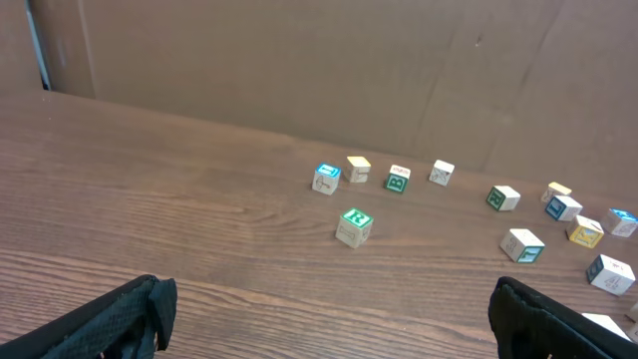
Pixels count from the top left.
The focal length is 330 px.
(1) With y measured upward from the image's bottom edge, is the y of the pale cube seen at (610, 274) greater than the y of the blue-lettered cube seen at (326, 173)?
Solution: no
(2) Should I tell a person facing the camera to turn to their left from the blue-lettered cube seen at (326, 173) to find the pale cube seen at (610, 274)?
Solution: yes
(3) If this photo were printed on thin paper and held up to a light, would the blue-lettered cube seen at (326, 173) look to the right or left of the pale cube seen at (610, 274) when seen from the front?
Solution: left
